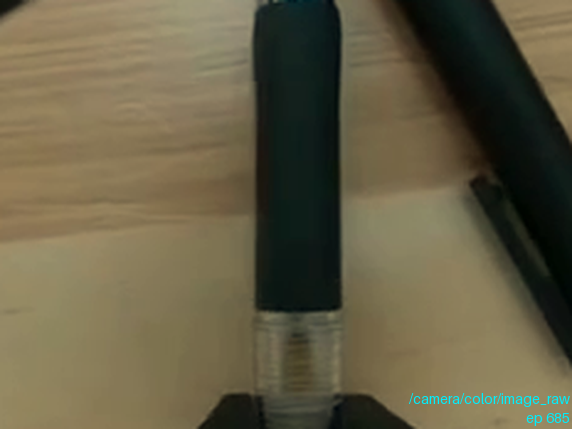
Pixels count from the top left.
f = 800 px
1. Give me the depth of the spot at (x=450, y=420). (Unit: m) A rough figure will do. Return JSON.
{"estimate_m": 0.12}
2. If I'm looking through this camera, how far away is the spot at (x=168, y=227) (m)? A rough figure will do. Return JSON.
{"estimate_m": 0.11}
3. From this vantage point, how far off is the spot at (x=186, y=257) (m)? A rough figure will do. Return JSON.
{"estimate_m": 0.11}
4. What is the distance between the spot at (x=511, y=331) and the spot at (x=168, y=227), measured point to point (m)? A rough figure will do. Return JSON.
{"estimate_m": 0.05}
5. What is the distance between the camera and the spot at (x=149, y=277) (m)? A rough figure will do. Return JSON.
{"estimate_m": 0.11}
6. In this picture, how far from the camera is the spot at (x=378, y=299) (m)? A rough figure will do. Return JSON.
{"estimate_m": 0.11}
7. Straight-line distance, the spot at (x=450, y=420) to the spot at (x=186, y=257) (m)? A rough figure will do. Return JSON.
{"estimate_m": 0.05}
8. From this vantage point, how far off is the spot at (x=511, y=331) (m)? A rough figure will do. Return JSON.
{"estimate_m": 0.12}
